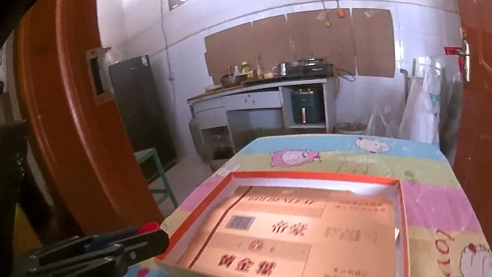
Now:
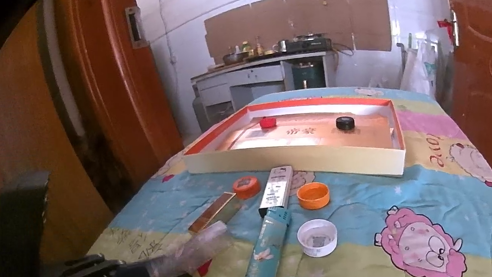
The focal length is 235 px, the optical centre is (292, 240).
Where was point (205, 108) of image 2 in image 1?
[201, 131]
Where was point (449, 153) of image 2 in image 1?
[459, 268]
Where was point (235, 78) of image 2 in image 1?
[232, 102]
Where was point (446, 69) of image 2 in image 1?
[451, 98]
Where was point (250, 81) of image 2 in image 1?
[247, 106]
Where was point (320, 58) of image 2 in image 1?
[320, 85]
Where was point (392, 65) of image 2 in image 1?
[394, 92]
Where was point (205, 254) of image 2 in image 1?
out of view
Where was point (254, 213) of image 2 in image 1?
out of view
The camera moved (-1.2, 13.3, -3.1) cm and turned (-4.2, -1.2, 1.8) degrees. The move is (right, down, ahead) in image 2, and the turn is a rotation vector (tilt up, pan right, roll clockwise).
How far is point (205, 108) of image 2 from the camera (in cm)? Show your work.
Same point in image 1: (201, 131)
Lens distortion: too large to triangulate
Depth by eye ≈ 184.0 cm
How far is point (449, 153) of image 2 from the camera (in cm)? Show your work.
Same point in image 1: (459, 268)
Lens distortion: too large to triangulate
Depth by eye ≈ 26.1 cm
